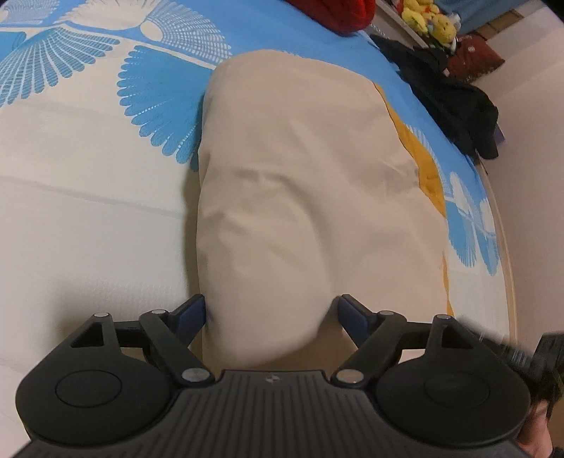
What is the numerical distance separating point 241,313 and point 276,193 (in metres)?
0.07

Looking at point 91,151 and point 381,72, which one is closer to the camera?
point 91,151

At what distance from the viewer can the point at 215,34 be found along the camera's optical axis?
294 mm

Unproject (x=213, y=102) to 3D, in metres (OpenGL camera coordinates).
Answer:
(-0.047, 0.100, -0.177)

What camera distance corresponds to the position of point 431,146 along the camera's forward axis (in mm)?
593

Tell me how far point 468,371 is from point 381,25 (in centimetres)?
138.9

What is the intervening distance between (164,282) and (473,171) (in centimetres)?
118.8

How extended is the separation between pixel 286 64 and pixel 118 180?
17.7cm

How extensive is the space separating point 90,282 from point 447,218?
61.9 cm

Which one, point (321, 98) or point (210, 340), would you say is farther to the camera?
point (321, 98)

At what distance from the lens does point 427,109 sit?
76.5 centimetres

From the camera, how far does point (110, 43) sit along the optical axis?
0.649 ft

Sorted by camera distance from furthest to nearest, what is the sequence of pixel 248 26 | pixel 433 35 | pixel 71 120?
pixel 433 35, pixel 248 26, pixel 71 120

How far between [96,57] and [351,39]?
70.9 centimetres

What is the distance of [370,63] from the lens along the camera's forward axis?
58.6 cm

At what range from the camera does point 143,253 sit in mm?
172

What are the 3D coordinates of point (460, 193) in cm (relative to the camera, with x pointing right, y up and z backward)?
(54.3, 11.7, -62.4)

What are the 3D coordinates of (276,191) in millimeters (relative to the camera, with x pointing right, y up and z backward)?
(0, 25, -153)

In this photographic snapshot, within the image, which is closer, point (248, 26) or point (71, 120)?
point (71, 120)

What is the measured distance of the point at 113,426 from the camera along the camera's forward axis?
3.5cm

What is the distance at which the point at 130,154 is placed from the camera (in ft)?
0.61

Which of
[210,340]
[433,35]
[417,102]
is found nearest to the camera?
[210,340]

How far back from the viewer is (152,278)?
17.0cm
